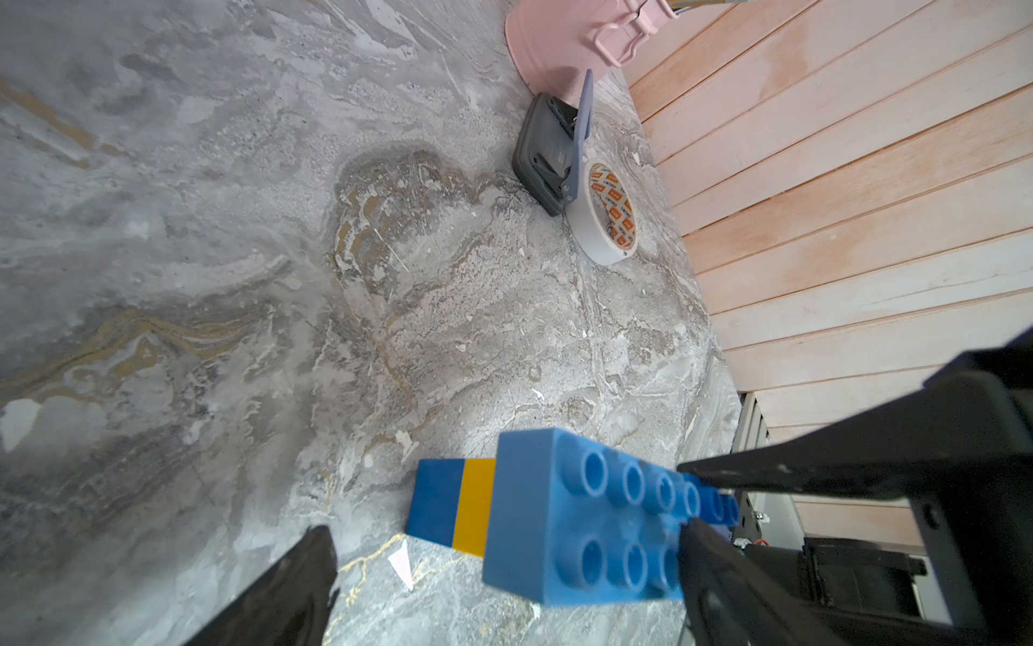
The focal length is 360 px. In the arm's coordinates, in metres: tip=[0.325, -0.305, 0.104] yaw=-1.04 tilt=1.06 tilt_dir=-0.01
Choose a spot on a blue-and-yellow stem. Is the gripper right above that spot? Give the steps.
Blue-and-yellow stem: at (448, 503)
Where the gripper would land: (507, 535)
Gap right in the image ≈ 0.021 m, after correcting for the viewing angle (in raw pixels, the point is left of the landing spot)
Gap up in the image ≈ 0.005 m
Image right, in the arm's axes = (cos(yaw), sin(yaw)) = (cos(-1.04), sin(-1.04)) = (0.506, -0.862)
Image up, in the arm's axes = (-sin(yaw), cos(yaw)) = (0.862, 0.506)
Move = gap right × image right + gap up × image up = 0.021 × (0.506, -0.862) + 0.005 × (0.862, 0.506) = (0.015, -0.016) m
Target = tip + move = (0.325, -0.305) + (0.015, -0.016) = (0.340, -0.321) m
Length of the move = √(0.015² + (-0.016)²) = 0.022 m
Lined up (within 0.02 m)? 0.022 ≥ 0.02, so no
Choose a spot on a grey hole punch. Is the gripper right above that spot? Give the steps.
Grey hole punch: at (550, 151)
Where the gripper would land: (507, 535)
Gap right in the image ≈ 0.105 m
Gap up in the image ≈ 0.249 m
Image right, in the arm's axes = (cos(yaw), sin(yaw)) = (cos(-1.04), sin(-1.04)) = (0.506, -0.862)
Image up, in the arm's axes = (-sin(yaw), cos(yaw)) = (0.862, 0.506)
Move = gap right × image right + gap up × image up = 0.105 × (0.506, -0.862) + 0.249 × (0.862, 0.506) = (0.268, 0.035) m
Target = tip + move = (0.325, -0.305) + (0.268, 0.035) = (0.593, -0.270) m
Length of the move = √(0.268² + 0.035²) = 0.270 m
Lined up (within 0.02 m)? 0.270 ≥ 0.02, so no
